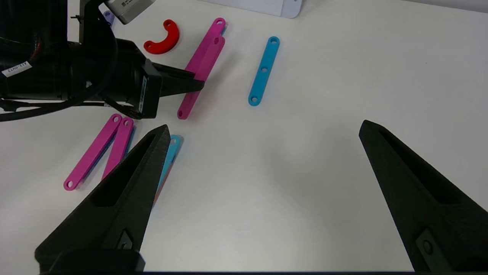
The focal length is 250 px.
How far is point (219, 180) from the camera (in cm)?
33.7
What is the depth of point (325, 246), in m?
0.296
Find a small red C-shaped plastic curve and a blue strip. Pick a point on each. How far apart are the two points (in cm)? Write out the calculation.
Small red C-shaped plastic curve: pixel (154, 48), depth ≈ 40.9 cm
Blue strip: pixel (258, 88), depth ≈ 36.2 cm
Gap in the image plane ≈ 18.5 cm
Depth gap = 40.9 − 36.2 = 4.7 cm
Straight-line distance = √(gap in the image plane² + depth gap²) = √(18.5² + 4.7²) = 19.1 cm
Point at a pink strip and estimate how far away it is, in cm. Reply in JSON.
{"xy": [124, 131], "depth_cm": 36.5}
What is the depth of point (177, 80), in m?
0.308
